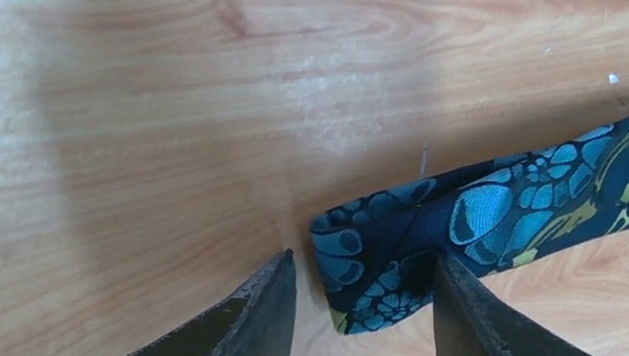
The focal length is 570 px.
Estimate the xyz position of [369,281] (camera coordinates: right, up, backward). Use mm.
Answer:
(15, -28, -151)

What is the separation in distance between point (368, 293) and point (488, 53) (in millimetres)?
73

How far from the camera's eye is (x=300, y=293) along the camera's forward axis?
15.7cm

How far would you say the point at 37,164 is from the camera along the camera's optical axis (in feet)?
0.417

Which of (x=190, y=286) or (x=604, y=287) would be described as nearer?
(x=190, y=286)

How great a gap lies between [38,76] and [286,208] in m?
0.062

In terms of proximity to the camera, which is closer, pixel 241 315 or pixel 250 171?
pixel 241 315

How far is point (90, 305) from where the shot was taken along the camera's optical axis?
14.0 centimetres

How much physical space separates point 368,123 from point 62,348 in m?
0.093

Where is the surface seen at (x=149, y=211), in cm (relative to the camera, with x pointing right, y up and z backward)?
(-3.8, -0.8, -13.8)

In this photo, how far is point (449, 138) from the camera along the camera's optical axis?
15.7cm

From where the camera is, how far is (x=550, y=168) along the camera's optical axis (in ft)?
0.514

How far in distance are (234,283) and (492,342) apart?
8.0 cm

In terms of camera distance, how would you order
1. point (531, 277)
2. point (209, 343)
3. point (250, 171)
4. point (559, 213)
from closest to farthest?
point (209, 343)
point (250, 171)
point (559, 213)
point (531, 277)

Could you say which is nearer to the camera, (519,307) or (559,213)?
(559,213)

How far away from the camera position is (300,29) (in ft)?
0.446

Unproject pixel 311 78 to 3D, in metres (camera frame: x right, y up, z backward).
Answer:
(0.000, 0.024, -0.140)

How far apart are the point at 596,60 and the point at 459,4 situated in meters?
0.052

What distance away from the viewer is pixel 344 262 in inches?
5.85

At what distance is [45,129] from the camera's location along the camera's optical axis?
0.412ft

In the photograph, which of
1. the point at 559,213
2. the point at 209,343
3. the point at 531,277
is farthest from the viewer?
the point at 531,277

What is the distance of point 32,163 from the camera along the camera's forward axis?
0.127 meters
